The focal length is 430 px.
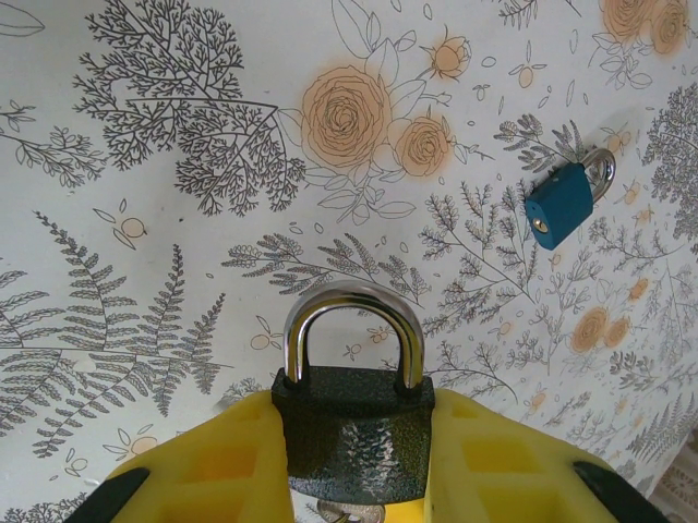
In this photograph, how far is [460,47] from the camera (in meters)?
0.18

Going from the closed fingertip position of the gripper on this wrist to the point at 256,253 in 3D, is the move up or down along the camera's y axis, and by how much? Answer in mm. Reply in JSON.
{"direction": "up", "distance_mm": 38}

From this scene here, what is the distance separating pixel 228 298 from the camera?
17.7 centimetres

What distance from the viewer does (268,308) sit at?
18.8 cm

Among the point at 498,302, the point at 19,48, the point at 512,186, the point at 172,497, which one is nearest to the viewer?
the point at 172,497

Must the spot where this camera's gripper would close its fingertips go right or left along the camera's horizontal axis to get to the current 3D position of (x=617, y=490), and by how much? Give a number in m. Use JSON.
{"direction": "right", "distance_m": 0.034}

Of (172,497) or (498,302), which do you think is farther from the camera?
(498,302)

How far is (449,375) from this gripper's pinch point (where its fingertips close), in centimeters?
18.3

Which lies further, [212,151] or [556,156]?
[556,156]

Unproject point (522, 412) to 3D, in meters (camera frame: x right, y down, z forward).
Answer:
(0.129, 0.114, 0.320)

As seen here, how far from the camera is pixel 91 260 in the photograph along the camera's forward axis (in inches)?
5.84

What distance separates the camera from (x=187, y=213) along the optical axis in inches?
6.19

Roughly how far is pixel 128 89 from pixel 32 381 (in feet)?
0.36

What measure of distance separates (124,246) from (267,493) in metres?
0.12

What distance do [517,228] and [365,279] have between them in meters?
0.10

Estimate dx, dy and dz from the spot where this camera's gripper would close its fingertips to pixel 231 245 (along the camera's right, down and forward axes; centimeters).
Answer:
(-5.0, -4.1, 7.6)

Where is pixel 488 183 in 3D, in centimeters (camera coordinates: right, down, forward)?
(7.0, -4.1, 22.0)

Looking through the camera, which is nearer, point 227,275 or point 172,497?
point 172,497

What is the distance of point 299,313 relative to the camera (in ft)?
0.27

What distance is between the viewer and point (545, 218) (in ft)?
0.76

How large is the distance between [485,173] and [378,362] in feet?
0.37

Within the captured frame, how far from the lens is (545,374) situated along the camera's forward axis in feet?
1.03

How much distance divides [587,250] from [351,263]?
0.18m

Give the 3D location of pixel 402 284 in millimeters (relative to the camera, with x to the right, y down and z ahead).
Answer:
(26, 12, 218)

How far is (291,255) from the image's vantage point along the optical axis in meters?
0.18

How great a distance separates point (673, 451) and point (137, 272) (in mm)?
641

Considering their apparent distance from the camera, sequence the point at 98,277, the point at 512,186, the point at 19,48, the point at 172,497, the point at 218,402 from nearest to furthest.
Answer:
1. the point at 172,497
2. the point at 19,48
3. the point at 98,277
4. the point at 218,402
5. the point at 512,186
